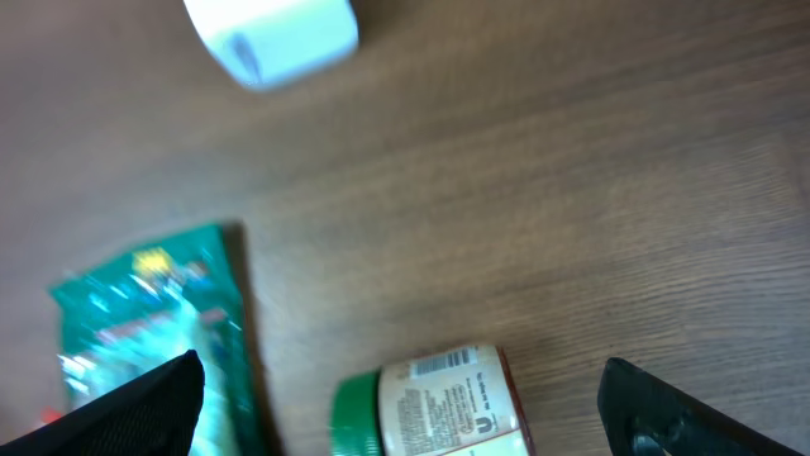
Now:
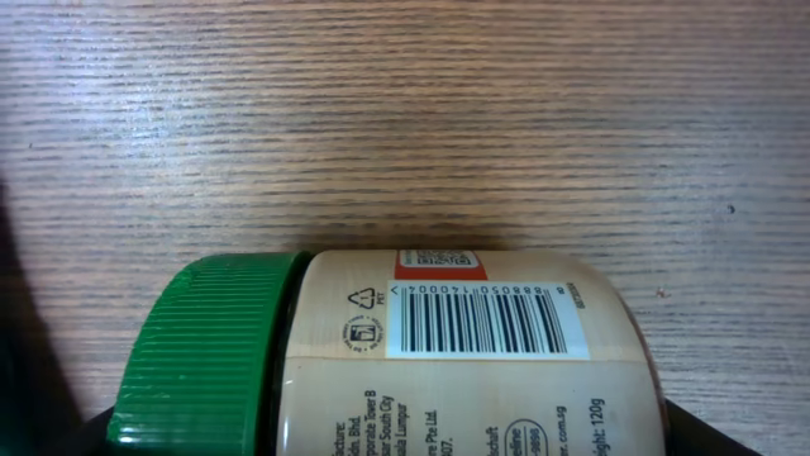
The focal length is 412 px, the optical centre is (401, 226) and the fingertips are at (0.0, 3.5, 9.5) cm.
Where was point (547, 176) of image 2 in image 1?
[497, 318]
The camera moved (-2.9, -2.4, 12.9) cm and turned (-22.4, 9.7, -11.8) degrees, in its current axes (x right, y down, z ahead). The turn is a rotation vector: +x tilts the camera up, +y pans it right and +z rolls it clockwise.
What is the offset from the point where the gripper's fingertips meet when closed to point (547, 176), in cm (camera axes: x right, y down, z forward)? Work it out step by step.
In image 1: (497, 318)
Lens distortion: small
Without the rotation = (497, 318) rotated by (22.4, -9.7, 11.8) degrees = (421, 165)
Disparity in x = 421 - 547 = -126 px
Pixels from centre = 421 - 401 = 20 px
Depth = (focal length · move right - pixels from centre · move ahead) / disparity = (412 · (-2.9) - 20 · 12.9) / (-126) = (-1194.8 - 258) / (-126) = -1452.8 / (-126) = 11.5 cm
Right of the camera = (x - centre x) · depth / focal length = (547 - 401) · 11.5 / 412 = 4.1 cm
Down from the camera = (y - centre y) · depth / focal length = (176 - 226) · 11.5 / 412 = -1.4 cm
From the fingertips = (right, down, depth) - fingertips = (4.1, -1.4, 11.5) - (0.0, 3.5, 9.5) = (4.1, -4.9, 2.0) cm
Between the fingers? no
